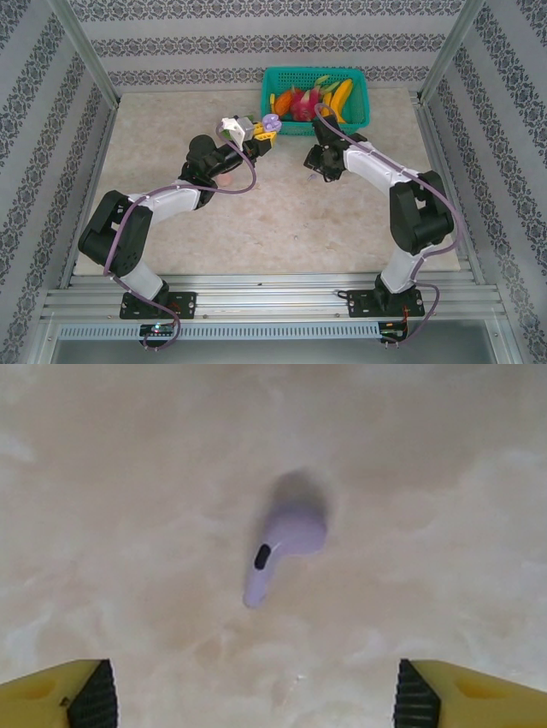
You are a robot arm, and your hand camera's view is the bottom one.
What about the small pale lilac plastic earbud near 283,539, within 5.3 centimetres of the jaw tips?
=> No.
